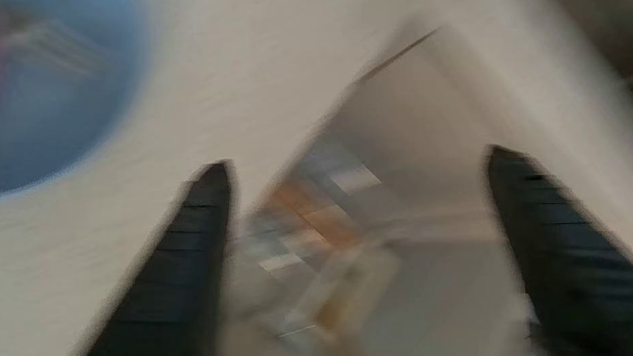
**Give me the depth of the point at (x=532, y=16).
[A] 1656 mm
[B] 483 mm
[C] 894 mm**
B

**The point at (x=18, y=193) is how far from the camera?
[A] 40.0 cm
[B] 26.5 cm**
B

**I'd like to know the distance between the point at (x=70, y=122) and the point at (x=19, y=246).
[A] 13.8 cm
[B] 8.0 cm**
B

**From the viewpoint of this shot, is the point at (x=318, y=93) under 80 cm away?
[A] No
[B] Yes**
B

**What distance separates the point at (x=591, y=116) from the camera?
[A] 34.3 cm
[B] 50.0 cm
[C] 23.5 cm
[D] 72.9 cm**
B

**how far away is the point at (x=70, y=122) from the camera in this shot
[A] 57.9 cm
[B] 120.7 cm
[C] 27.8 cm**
C

